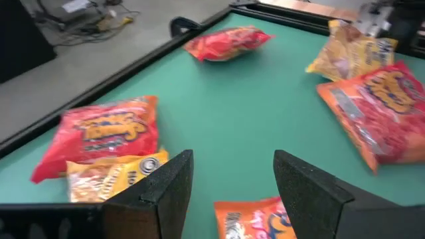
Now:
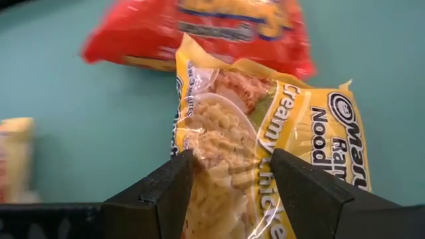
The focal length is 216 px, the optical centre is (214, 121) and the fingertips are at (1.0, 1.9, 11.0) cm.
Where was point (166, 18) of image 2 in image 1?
[77, 147]
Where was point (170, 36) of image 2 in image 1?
[81, 155]
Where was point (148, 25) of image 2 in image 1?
[66, 154]
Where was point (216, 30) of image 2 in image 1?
[104, 144]
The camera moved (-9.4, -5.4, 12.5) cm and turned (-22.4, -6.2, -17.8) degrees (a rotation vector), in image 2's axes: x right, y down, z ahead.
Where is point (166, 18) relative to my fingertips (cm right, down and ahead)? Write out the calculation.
Same point in image 1: (77, 147)
Lens distortion: small
Corrected for the turn = (77, 147) rotated by (22.4, 6.2, 17.8) degrees = (112, 22)
Parallax in x = 112 − 166 = -54 px
Pixels from centre = 112 − 214 = -102 px
Depth = (focal length × move right − pixels from centre × move ahead) / parallax = (216 × (-9.4) − (-102) × 12.5) / (-54) = (-2030.4 − (-1275)) / (-54) = -755.4 / (-54) = 14.0 cm
Right of the camera = (x − centre x) × depth / focal length = (166 − 214) × 14.0 / 216 = -3.1 cm
Down from the camera = (y − centre y) × depth / focal length = (18 − 121) × 14.0 / 216 = -6.7 cm
From the fingertips = (right, down, depth) − fingertips = (-3.1, -6.7, 14.0) − (1.0, 1.9, 11.0) = (-4.1, -8.6, 3.0) cm
Is that point where the fingertips would close? no
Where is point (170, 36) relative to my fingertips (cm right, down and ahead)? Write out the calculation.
Same point in image 1: (81, 155)
Lens distortion: too large to triangulate
Depth by eye ≈ 13.3 cm
Right of the camera = (x − centre x) × depth / focal length = (170 − 214) × 13.3 / 216 = -2.7 cm
Down from the camera = (y − centre y) × depth / focal length = (36 − 121) × 13.3 / 216 = -5.2 cm
From the fingertips = (right, down, depth) − fingertips = (-2.7, -5.2, 13.3) − (1.0, 1.9, 11.0) = (-3.7, -7.1, 2.3) cm
Is that point where the fingertips would close? no
